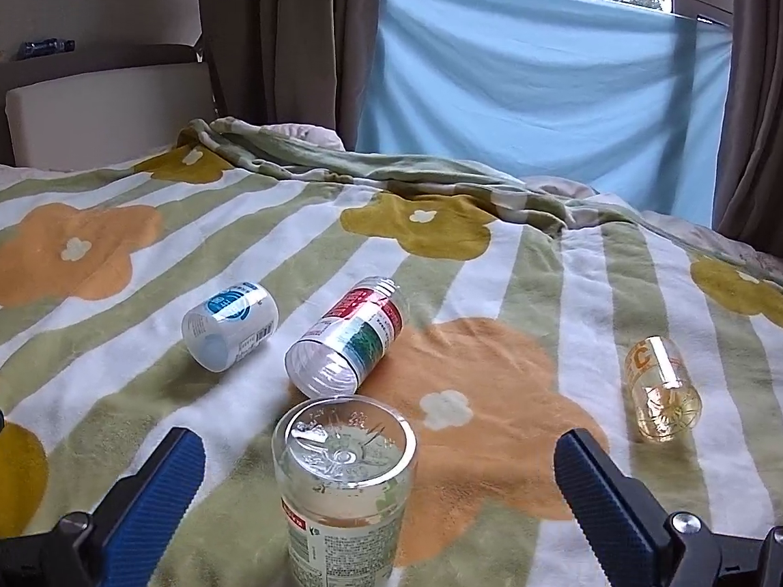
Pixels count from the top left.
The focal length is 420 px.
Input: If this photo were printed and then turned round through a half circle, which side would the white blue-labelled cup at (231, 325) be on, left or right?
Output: Right
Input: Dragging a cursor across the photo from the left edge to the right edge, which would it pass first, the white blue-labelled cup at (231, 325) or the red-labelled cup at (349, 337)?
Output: The white blue-labelled cup
